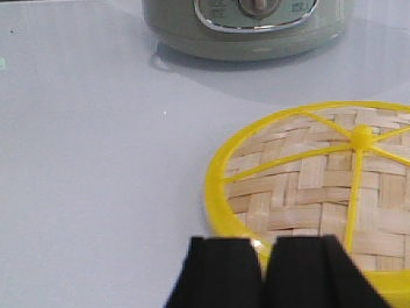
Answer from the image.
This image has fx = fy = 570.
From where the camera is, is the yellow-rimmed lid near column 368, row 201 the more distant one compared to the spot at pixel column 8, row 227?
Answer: Nope.
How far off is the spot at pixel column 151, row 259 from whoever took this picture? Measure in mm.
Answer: 371 mm.
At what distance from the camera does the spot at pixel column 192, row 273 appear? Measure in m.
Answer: 0.100 m.
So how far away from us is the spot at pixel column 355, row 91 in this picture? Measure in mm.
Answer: 543 mm.
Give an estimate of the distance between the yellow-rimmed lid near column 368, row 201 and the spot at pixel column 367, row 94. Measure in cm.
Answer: 21.5 cm.
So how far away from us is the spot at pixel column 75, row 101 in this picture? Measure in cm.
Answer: 57.0 cm.
